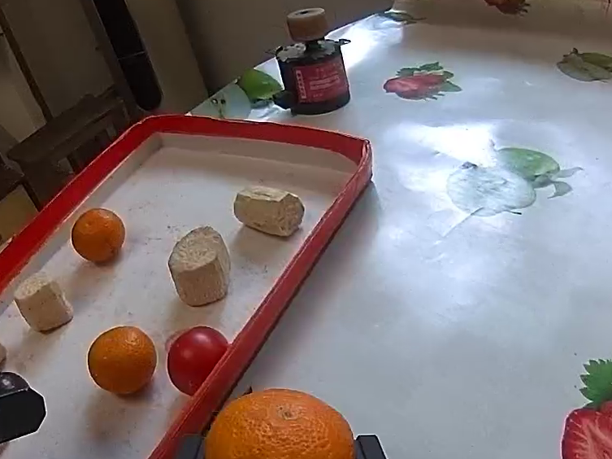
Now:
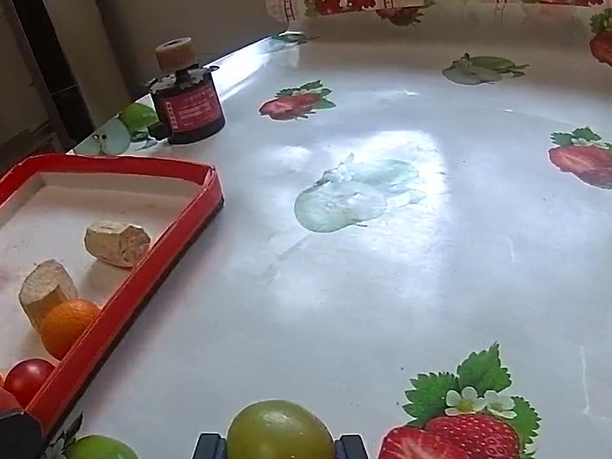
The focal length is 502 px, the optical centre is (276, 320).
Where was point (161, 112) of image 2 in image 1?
[289, 81]
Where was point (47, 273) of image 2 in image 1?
[203, 240]
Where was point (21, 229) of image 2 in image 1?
[144, 190]
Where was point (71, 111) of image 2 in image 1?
[139, 76]
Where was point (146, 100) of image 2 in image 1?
[268, 68]
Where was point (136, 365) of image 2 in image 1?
[308, 338]
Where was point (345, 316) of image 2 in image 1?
[517, 300]
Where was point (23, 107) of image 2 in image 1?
[88, 72]
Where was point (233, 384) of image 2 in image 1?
[418, 361]
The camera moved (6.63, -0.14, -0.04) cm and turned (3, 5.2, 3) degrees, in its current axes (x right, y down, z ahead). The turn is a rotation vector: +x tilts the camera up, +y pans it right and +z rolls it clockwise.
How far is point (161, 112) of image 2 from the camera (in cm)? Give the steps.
In image 1: (289, 81)
Lens distortion: too large to triangulate
Estimated depth ≈ 41.0 cm
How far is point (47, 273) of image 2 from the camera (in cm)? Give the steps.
In image 1: (203, 240)
Lens distortion: too large to triangulate
Estimated depth ≈ 27.2 cm
